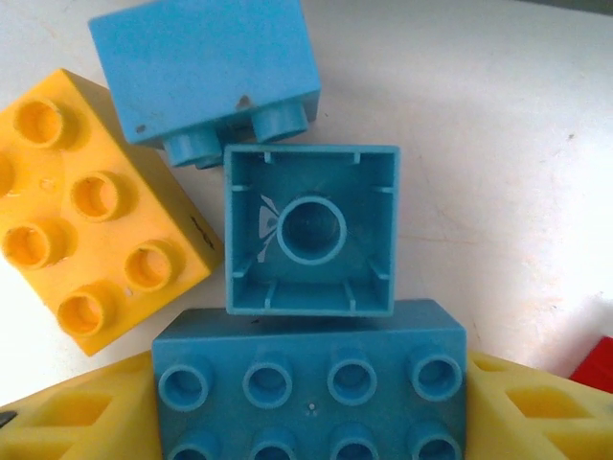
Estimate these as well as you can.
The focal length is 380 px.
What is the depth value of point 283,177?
83 mm.

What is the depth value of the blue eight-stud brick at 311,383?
75 mm.

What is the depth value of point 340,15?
86 mm.

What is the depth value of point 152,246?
70 mm.

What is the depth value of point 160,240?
73 mm.

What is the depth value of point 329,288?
81 mm.

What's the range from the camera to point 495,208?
91 mm.

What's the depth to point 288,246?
72 mm.

